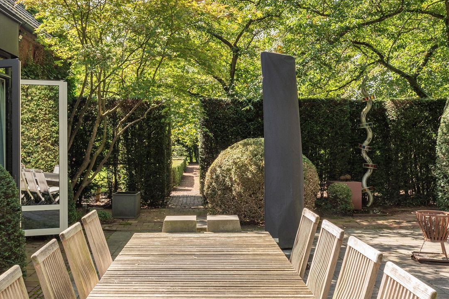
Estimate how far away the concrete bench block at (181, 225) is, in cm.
450.4
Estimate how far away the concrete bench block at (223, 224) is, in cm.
455.9
